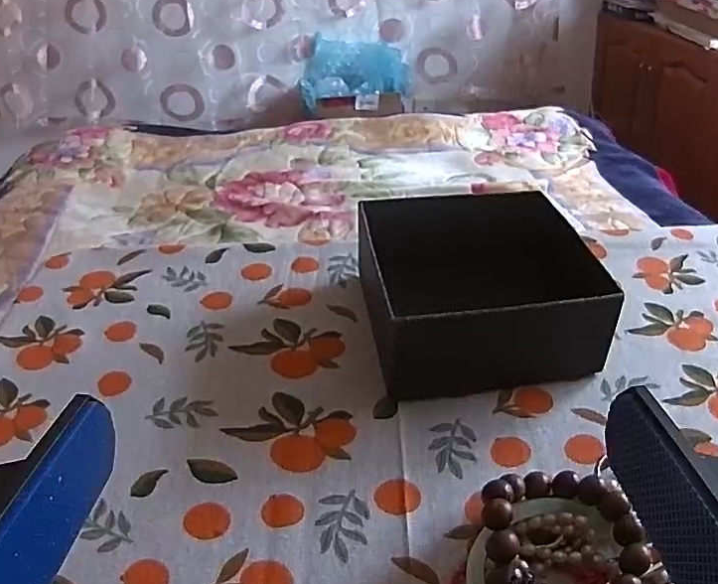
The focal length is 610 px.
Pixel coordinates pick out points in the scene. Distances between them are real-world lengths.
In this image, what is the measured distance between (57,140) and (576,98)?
6.269ft

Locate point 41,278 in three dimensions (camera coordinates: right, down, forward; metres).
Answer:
(-0.239, -0.005, 0.416)

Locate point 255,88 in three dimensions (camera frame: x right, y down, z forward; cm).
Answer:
(-37.5, -72.7, 209.8)

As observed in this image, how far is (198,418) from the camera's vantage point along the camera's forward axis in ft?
1.02

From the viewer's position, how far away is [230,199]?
119.7 centimetres

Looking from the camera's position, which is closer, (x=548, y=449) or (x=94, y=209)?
(x=548, y=449)

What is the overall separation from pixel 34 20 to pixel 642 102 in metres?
2.22

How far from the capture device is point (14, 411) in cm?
30.6

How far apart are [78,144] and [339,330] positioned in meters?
1.22

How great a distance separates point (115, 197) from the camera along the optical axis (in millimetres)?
1202

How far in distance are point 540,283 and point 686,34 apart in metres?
1.77

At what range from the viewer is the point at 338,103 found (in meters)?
1.98

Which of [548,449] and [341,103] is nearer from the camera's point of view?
[548,449]

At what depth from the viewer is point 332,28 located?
2041mm

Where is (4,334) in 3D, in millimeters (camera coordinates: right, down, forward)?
(-238, 34, 362)

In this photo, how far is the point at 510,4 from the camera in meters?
2.01

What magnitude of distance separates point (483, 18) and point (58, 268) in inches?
79.10

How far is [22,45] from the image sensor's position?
184.2cm

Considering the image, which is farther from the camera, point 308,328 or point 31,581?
point 308,328

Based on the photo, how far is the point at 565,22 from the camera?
6.854 ft

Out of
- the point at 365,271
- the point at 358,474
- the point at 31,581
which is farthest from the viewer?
the point at 365,271

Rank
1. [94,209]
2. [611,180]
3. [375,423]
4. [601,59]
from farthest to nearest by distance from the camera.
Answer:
[601,59] > [611,180] > [94,209] > [375,423]

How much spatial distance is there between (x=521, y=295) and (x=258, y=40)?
74.69 inches
